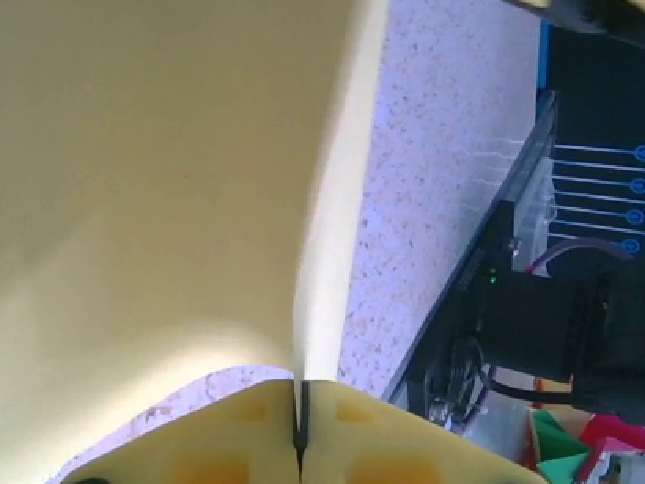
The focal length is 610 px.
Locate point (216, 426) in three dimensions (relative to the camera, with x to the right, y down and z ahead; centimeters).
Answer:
(-1.3, 2.2, 7.5)

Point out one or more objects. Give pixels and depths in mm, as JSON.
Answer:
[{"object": "sheet", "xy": [106, 128], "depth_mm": 119}]

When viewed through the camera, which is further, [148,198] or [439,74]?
[439,74]

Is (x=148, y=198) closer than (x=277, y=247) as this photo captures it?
Yes

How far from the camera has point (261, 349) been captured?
185mm

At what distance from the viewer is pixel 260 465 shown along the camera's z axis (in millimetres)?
67

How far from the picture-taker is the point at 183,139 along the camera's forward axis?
137 mm

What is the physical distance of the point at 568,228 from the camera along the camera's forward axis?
687 millimetres

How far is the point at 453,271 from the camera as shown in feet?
1.262

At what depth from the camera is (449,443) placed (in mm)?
72

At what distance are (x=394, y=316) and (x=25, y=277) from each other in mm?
211

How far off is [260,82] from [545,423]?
0.787m

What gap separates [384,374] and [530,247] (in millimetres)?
364

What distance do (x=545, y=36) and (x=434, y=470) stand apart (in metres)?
0.593

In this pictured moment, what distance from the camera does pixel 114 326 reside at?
13.4cm

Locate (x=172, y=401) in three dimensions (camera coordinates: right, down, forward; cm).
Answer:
(-3.8, 4.0, 15.8)

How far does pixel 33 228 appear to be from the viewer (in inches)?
4.36
